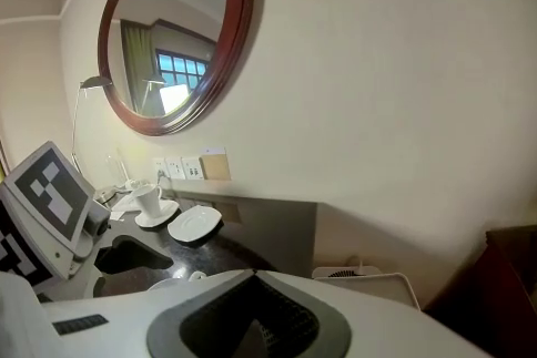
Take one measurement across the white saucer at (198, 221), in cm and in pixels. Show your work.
Real size ≈ 14.7 cm
Edges: (170, 235), (218, 211)
Size in the image = √((218 - 170)² + (235 - 211)²) = 54 px
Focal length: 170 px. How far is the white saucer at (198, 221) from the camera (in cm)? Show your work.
Distance = focal length · real size / size in the image = 170 · 14.7 / 54 = 46.3 cm
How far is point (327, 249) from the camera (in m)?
0.55
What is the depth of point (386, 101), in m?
0.30
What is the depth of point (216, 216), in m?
0.45
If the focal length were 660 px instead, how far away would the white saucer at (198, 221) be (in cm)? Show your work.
Distance = focal length · real size / size in the image = 660 · 14.7 / 54 = 179.7 cm
